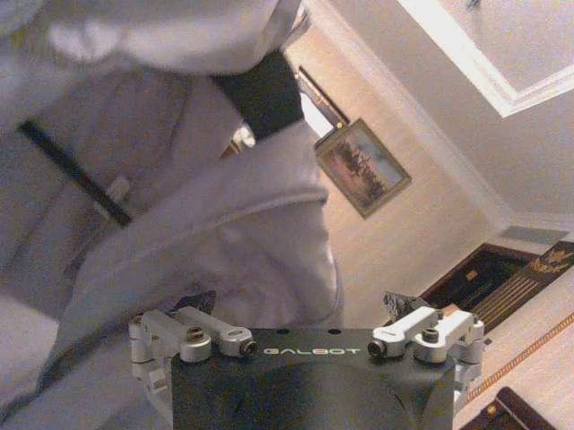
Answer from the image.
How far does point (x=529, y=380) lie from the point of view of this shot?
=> approx. 6.0 ft
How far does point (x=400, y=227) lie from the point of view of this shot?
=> approx. 11.7 ft
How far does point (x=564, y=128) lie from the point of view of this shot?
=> approx. 7.0 ft
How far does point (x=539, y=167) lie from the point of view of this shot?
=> approx. 8.5 ft
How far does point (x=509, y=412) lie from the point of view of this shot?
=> approx. 5.5 ft
